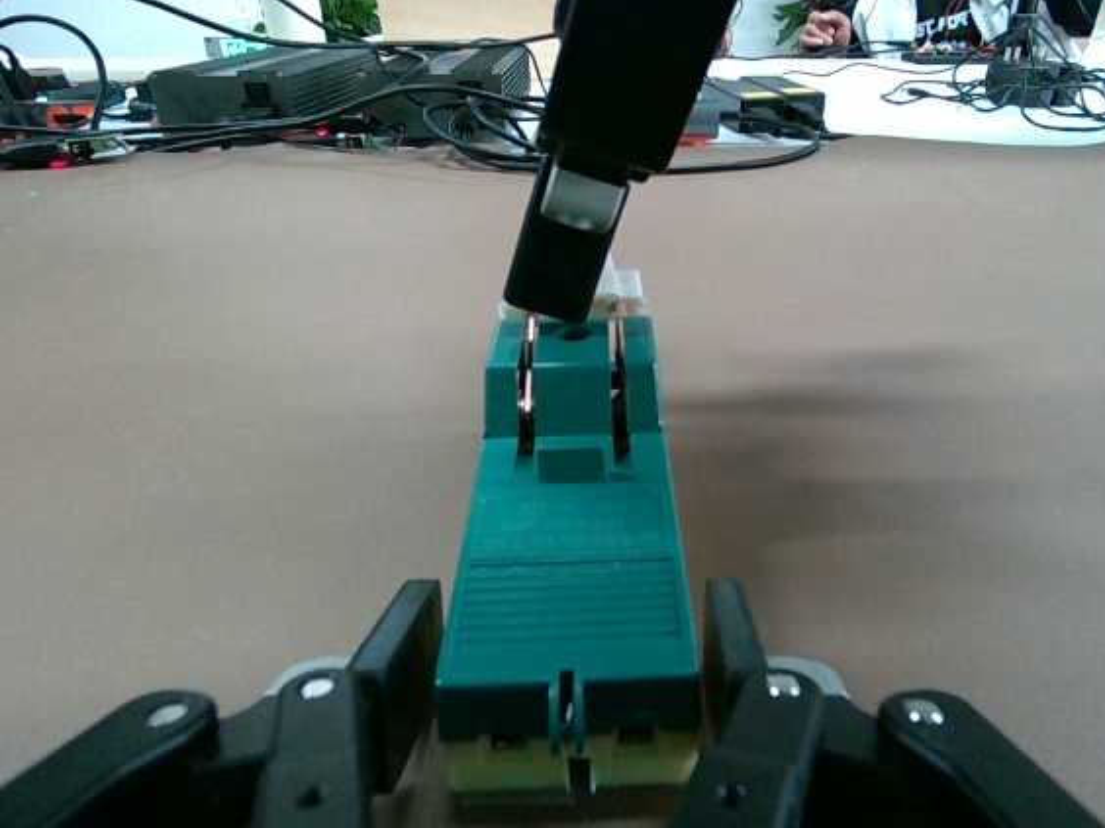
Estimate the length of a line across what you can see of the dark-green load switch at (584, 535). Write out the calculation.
Actual span ≈ 4.3 cm
Endpoints: (459, 553), (679, 522)
Span in pixels = √((679 - 459)² + (553 - 522)²) = 222 px
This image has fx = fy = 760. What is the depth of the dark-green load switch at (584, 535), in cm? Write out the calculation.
Distance from the camera = focal length × actual span / span in pixels = 760 × 4.3 / 222 = 14.7 cm
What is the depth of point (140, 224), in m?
0.438
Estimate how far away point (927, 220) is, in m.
0.429
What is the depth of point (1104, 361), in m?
0.277
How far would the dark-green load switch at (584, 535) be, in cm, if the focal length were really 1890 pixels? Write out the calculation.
Distance from the camera = focal length × actual span / span in pixels = 1890 × 4.3 / 222 = 36.6 cm
